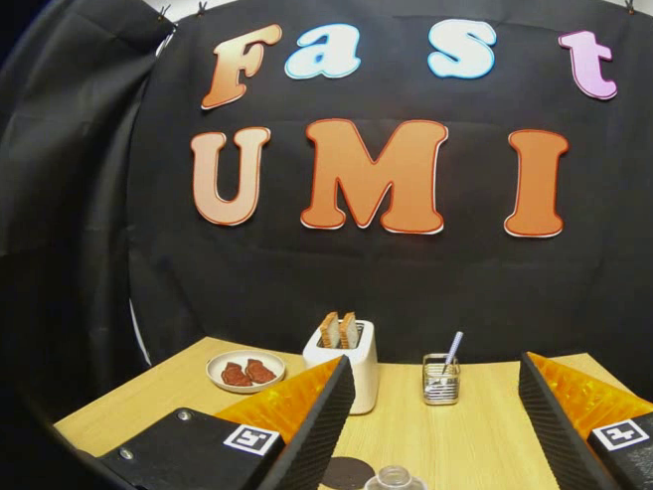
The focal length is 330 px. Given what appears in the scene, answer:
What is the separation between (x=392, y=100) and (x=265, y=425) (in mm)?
793

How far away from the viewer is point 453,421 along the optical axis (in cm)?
49.3

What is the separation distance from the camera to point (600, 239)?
0.58 metres

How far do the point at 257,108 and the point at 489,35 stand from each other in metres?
0.68

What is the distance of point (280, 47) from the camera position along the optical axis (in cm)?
81.1

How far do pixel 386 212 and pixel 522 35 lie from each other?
2.268ft

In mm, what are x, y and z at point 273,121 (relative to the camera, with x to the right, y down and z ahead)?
(-163, -367, 819)

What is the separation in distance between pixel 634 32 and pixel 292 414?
132.2 centimetres

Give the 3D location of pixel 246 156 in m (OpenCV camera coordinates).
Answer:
(-0.232, -0.265, 0.852)

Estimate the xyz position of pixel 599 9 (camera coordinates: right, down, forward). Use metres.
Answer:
(0.778, -0.906, 0.485)

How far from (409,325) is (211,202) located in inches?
26.25

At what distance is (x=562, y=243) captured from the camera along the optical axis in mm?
612

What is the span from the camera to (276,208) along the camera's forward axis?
0.83m

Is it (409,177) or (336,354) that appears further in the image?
(409,177)

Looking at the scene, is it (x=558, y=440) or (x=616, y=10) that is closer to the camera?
(x=558, y=440)

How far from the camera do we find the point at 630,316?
1.820 feet

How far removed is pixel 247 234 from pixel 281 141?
29.0 cm

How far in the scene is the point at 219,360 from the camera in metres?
0.75

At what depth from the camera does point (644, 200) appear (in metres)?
0.52

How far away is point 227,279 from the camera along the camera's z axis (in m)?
0.93
